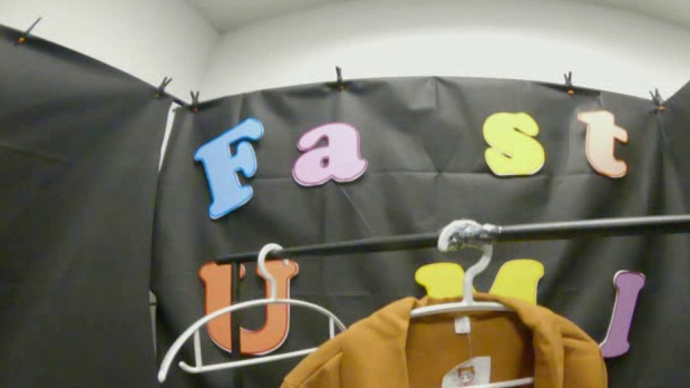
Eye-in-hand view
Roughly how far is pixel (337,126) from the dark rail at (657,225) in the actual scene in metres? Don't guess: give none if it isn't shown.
0.981 metres

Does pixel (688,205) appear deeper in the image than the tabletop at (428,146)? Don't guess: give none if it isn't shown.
none

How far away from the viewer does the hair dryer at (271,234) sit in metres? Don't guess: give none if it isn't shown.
none

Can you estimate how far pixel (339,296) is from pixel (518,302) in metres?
0.643 metres

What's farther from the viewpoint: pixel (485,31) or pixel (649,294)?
pixel (485,31)

